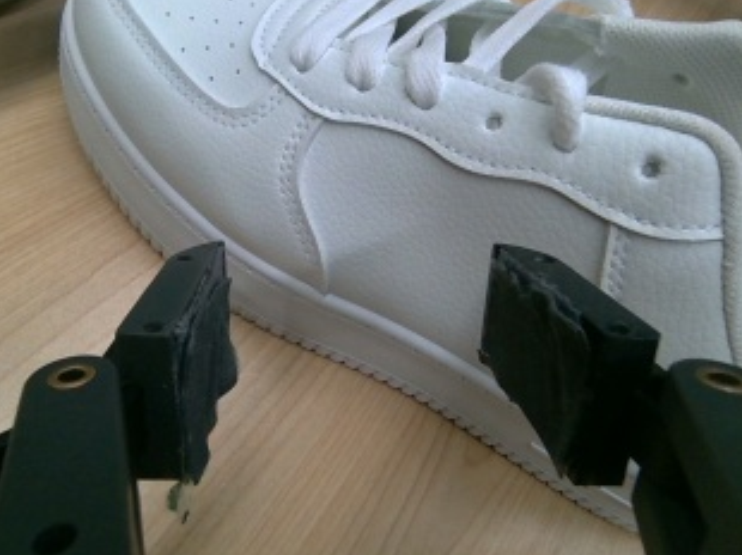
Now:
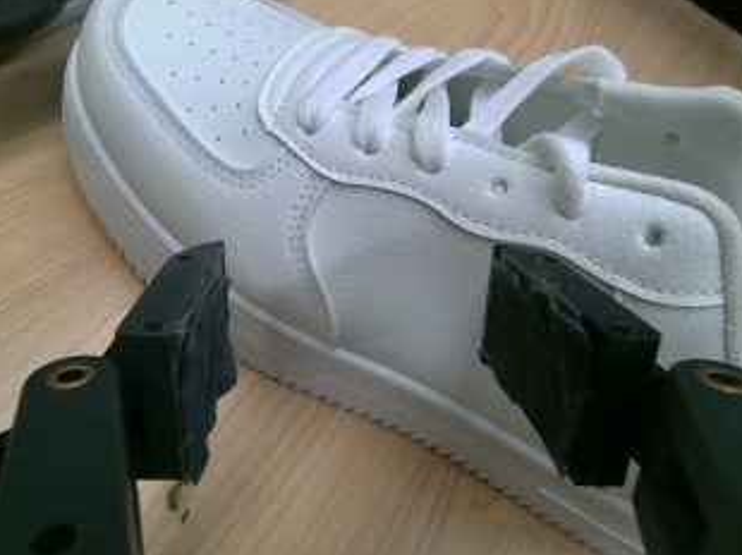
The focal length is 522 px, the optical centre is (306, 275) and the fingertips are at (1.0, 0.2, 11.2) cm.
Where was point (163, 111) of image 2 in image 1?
[157, 50]
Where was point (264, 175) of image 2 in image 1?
[256, 114]
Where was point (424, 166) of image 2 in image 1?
[418, 102]
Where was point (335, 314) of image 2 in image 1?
[325, 257]
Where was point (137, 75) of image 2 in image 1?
[131, 14]
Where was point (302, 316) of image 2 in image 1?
[293, 260]
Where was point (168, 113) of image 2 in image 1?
[161, 52]
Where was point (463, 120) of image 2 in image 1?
[461, 59]
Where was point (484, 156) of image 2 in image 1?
[479, 91]
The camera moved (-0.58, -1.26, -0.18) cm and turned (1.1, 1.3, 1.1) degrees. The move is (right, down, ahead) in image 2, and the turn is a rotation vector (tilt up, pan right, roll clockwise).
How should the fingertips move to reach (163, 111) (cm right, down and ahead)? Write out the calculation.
Match in image 1: (157, 50)
Lens distortion: small
With the camera's turn undone = (157, 50) rotated by (-1.1, -1.3, -1.1) degrees = (141, 63)
Parallax in y = 63 - 111 = -48 px
Pixels from centre = 63 - 275 = -212 px
Depth = (focal length * move down - pixels from centre * move ahead) / parallax = (522 * (-1.26) - (-212) * (-0.18)) / (-48) = (-657.72 - 38.16) / (-48) = -695.88 / (-48) = 14.5 cm
Right of the camera = (x - centre x) * depth / focal length = (163 - 306) * 14.5 / 522 = -4.0 cm
Down from the camera = (y - centre y) * depth / focal length = (111 - 275) * 14.5 / 522 = -4.6 cm
From the fingertips = (right, down, depth) - fingertips = (-4.0, -4.6, 14.5) - (1.0, 0.2, 11.2) = (-5.0, -4.8, 3.3) cm
Would the fingertips close on that exact spot? no
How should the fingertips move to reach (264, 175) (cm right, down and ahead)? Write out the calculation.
Match in image 1: (256, 114)
Lens distortion: small
With the camera's turn undone = (256, 114) rotated by (-1.1, -1.3, -1.1) degrees = (241, 126)
Parallax in y = 126 - 175 = -49 px
Pixels from centre = 126 - 275 = -149 px
Depth = (focal length * move down - pixels from centre * move ahead) / parallax = (522 * (-1.26) - (-149) * (-0.18)) / (-49) = (-657.72 - 26.82) / (-49) = -684.54 / (-49) = 14.0 cm
Right of the camera = (x - centre x) * depth / focal length = (264 - 306) * 14.0 / 522 = -1.1 cm
Down from the camera = (y - centre y) * depth / focal length = (175 - 275) * 14.0 / 522 = -2.7 cm
From the fingertips = (right, down, depth) - fingertips = (-1.1, -2.7, 14.0) - (1.0, 0.2, 11.2) = (-2.1, -2.9, 2.8) cm
Would the fingertips close on that exact spot? no
